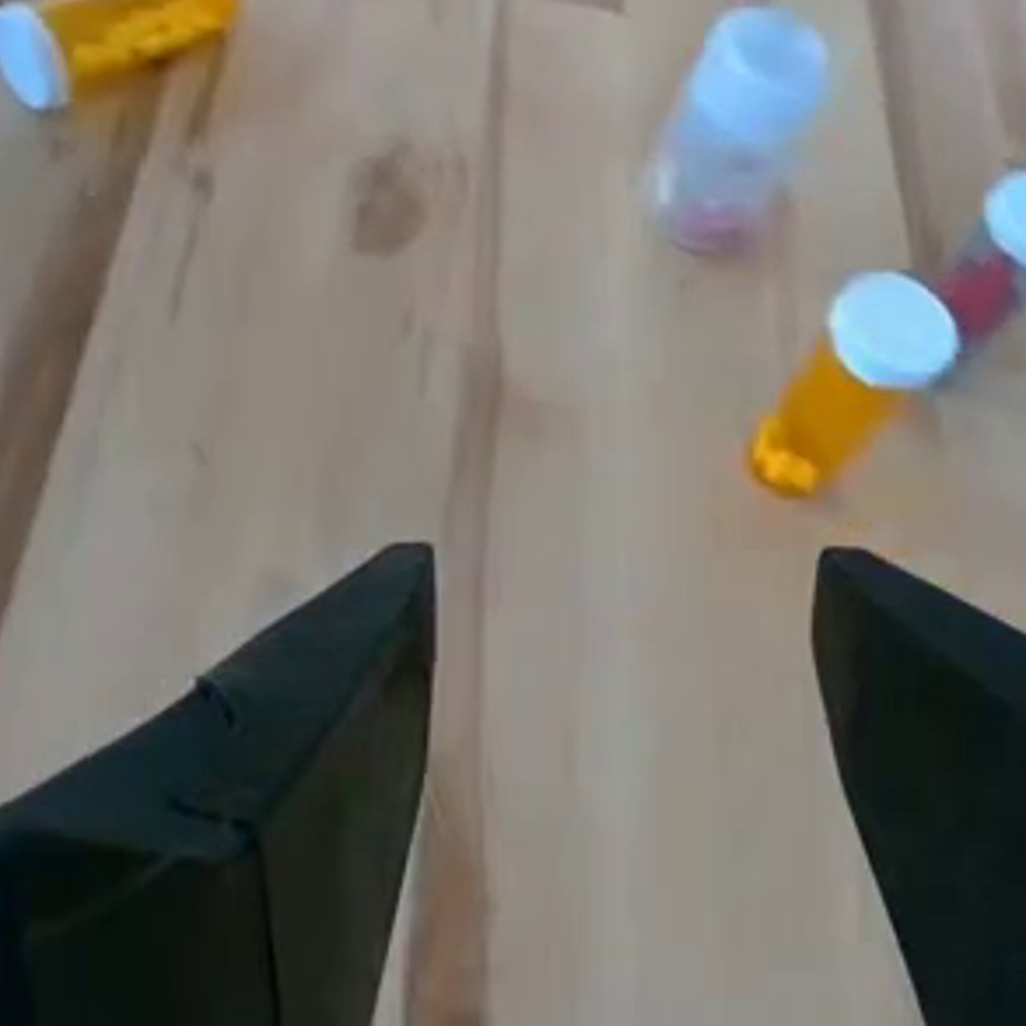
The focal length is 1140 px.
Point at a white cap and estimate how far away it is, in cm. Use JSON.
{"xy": [891, 323], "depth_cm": 24.2}
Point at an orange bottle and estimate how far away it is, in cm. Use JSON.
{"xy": [71, 40], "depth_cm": 29.1}
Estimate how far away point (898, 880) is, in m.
0.089
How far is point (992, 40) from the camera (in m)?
0.411
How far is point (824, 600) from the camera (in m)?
0.105
